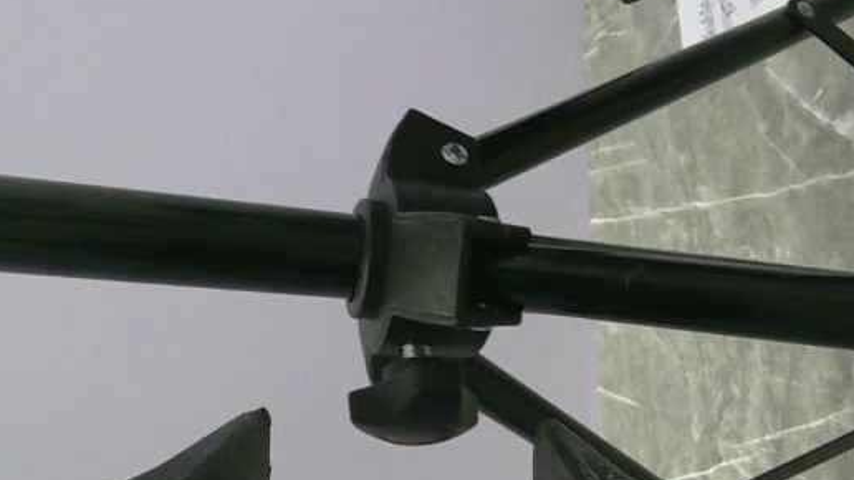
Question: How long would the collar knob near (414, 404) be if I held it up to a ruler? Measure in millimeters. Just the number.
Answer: 26

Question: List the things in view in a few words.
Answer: Black metal poles, plastic collar, knob, screws, printed paper, gripper fingers, plain wall, marbled surface

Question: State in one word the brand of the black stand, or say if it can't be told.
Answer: Unknown

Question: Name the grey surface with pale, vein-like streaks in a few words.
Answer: Marble-patterned floor or panel

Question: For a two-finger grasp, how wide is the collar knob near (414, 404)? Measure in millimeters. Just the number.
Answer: 18

